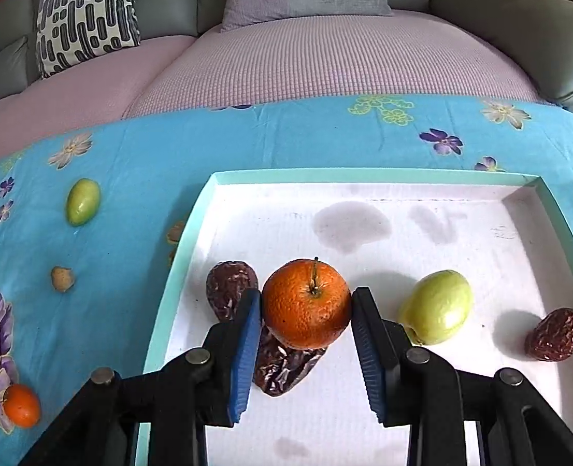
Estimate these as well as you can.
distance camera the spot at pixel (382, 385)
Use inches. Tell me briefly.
Around 2.8 in.
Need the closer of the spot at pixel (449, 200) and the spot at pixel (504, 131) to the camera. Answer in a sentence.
That would be the spot at pixel (449, 200).
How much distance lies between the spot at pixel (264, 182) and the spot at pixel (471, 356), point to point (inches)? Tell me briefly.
About 7.7 in.
